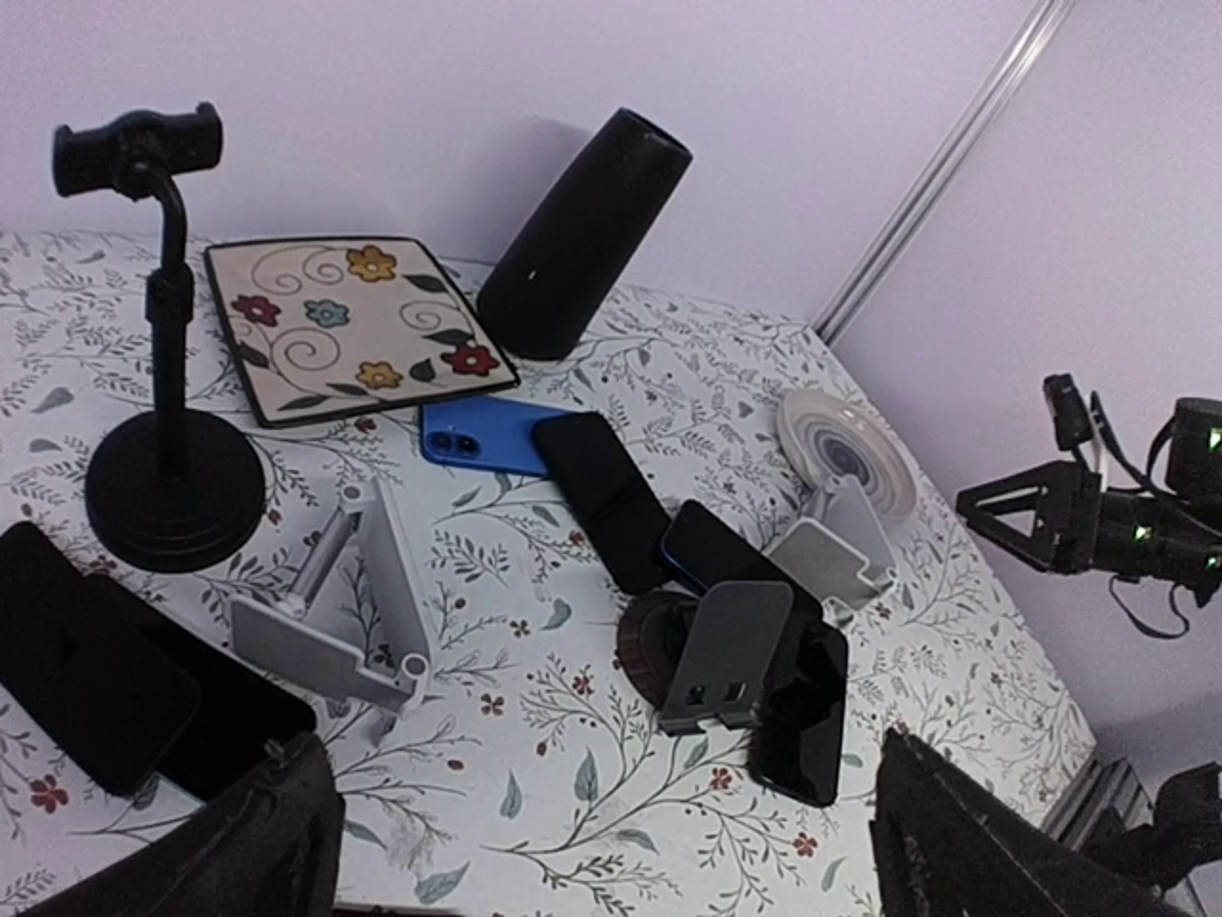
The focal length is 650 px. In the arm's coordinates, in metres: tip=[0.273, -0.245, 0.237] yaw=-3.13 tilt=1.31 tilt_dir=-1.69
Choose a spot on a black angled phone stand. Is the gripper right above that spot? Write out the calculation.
Black angled phone stand: pixel (176, 476)
Going straight down, the gripper lands at: (381, 905)
Gap right in the picture ≈ -0.164 m
Gap up in the picture ≈ 0.187 m
Picture right, in the arm's axes = (cos(yaw), sin(yaw)) = (cos(-3.13), sin(-3.13)) = (-1.000, -0.012)
Picture up, in the arm's axes = (-sin(yaw), cos(yaw)) = (0.012, -1.000)
Move = gap right × picture right + gap up × picture up = -0.164 × (-1.000, -0.012) + 0.187 × (0.012, -1.000) = (0.166, -0.185) m
Target = tip + move = (0.273, -0.245) + (0.166, -0.185) = (0.439, -0.430) m
Distance to move = √(0.166² + (-0.185)²) = 0.249 m
Lined up (within 0.02 m)? 0.249 ≥ 0.02, so no
